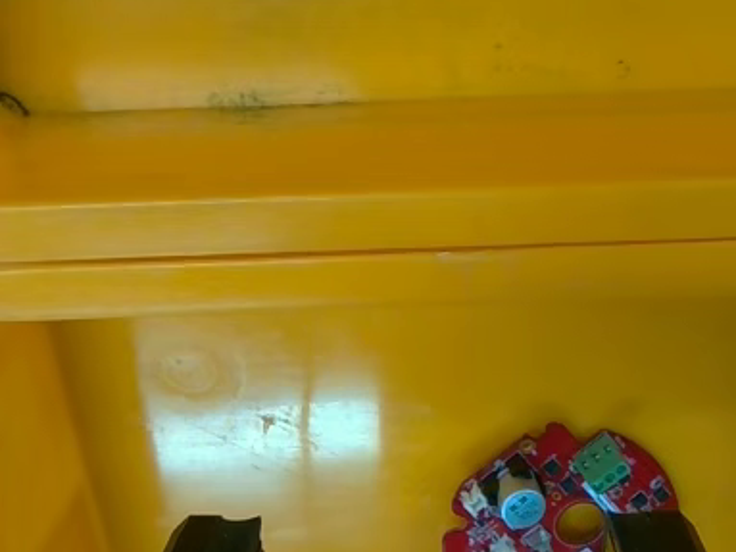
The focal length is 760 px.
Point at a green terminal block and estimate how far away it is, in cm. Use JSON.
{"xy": [604, 464], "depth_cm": 26.9}
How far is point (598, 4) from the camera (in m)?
0.225
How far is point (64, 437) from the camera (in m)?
0.273
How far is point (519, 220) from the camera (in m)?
0.180
